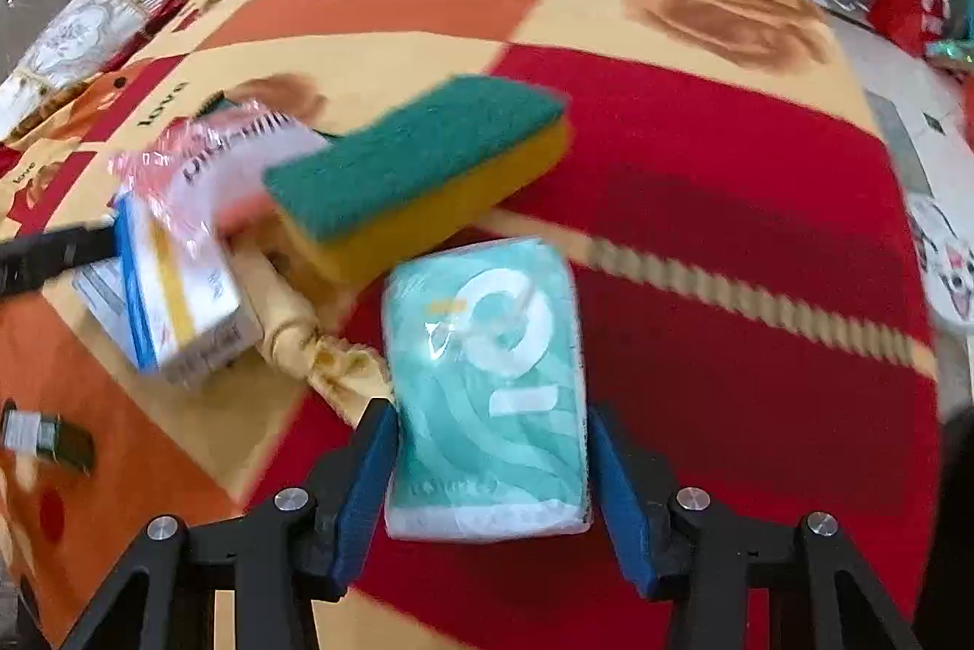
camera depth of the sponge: 0.140 metres.
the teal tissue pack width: 0.048 metres.
